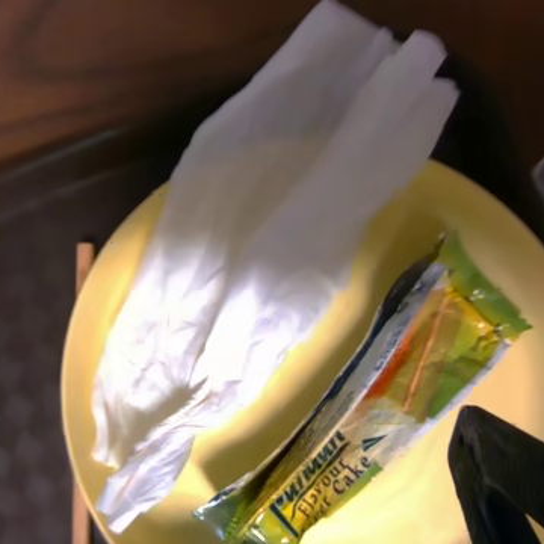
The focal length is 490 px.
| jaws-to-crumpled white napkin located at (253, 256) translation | 17 millimetres to the right; 3 millimetres up; 89 millimetres forward |
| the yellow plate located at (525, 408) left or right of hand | right |
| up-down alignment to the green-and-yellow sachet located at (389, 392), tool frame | 41 millimetres down |
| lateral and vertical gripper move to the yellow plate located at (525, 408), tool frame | 115 millimetres to the right; 46 millimetres down |
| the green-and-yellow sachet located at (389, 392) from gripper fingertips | 105 millimetres |
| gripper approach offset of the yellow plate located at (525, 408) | 66 millimetres |
